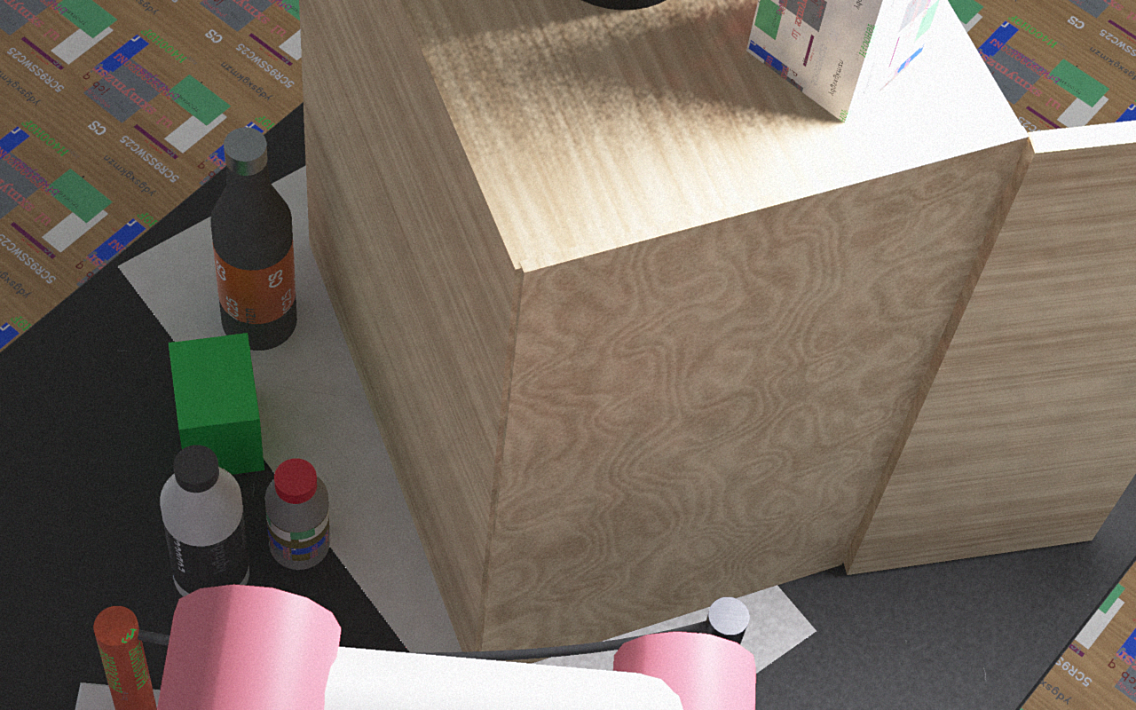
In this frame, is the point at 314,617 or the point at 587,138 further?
the point at 587,138

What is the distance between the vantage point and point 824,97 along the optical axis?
115.8cm

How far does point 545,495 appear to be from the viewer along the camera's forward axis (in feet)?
4.357

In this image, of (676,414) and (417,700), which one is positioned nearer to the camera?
(417,700)

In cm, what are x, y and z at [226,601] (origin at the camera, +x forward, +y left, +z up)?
(92.7, 14.9, -10.7)

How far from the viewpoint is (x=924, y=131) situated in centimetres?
116.2

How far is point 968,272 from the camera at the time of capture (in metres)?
1.281

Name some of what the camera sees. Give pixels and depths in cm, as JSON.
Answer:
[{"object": "block", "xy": [218, 399], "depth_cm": 156.5}]

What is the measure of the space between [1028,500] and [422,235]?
535mm

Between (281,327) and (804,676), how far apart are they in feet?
1.593

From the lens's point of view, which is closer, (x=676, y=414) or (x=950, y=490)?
(x=676, y=414)

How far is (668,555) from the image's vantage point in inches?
58.39

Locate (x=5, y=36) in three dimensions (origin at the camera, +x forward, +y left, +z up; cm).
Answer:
(299.1, 79.1, 44.8)

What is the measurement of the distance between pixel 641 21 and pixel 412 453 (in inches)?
18.21

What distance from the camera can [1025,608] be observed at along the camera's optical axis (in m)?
1.620

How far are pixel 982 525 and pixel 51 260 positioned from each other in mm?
1590

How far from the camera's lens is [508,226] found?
3.632 ft

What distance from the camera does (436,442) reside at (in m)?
1.436
